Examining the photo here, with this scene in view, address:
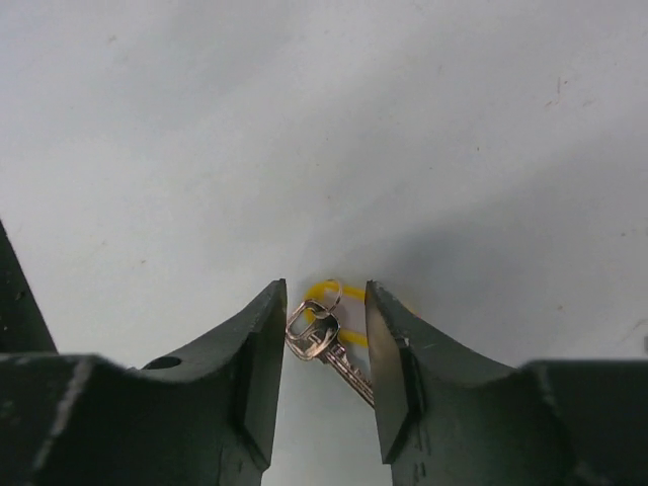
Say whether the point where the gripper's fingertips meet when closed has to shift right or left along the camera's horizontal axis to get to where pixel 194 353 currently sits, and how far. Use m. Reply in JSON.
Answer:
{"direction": "left", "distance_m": 0.027}

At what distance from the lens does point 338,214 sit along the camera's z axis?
17.2 centimetres

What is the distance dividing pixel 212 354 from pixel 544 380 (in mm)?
65

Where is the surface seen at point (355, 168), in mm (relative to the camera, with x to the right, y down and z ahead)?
(12, -34, 174)

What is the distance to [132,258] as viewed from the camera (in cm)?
18.4

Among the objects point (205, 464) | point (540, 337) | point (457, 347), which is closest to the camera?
point (205, 464)

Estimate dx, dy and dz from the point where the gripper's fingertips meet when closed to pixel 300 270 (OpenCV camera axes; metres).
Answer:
(-0.011, -0.006, 0.022)

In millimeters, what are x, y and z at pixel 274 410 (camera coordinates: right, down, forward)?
(-17, 51, 121)

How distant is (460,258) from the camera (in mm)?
162

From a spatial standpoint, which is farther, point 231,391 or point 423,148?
point 423,148

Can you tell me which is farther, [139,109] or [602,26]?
[139,109]

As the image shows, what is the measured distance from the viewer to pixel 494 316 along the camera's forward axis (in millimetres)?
157

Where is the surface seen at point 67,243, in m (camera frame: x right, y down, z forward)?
(-0.127, -0.001, 0.191)

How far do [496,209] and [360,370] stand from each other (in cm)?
8.6

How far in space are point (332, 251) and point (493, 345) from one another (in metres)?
0.075

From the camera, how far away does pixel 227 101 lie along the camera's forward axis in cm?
18.8

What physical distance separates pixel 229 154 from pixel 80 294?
0.319 ft

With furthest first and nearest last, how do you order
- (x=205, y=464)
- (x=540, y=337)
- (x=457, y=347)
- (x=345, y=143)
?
1. (x=345, y=143)
2. (x=540, y=337)
3. (x=457, y=347)
4. (x=205, y=464)

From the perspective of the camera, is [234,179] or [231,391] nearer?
[231,391]

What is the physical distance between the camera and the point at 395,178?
0.559 feet

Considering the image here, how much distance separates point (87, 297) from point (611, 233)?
229 mm

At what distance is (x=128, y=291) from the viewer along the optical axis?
183 millimetres

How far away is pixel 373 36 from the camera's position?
18.1cm

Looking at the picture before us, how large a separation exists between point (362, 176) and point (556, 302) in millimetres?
93

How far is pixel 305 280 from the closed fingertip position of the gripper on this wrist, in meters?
0.023

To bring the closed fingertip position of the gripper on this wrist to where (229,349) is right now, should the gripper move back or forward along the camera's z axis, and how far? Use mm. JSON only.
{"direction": "back", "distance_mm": 65}

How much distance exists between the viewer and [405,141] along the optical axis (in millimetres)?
172
